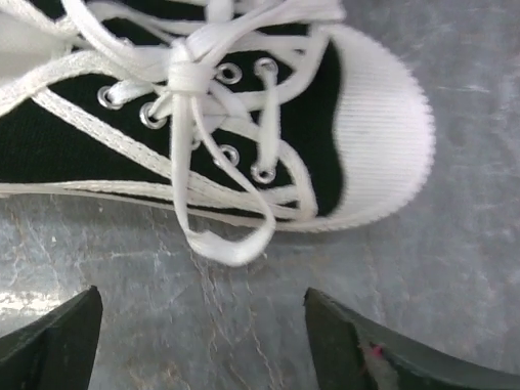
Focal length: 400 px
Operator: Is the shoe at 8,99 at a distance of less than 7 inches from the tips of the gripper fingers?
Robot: Yes.
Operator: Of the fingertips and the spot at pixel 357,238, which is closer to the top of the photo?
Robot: The spot at pixel 357,238.
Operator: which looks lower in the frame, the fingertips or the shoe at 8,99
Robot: The fingertips.
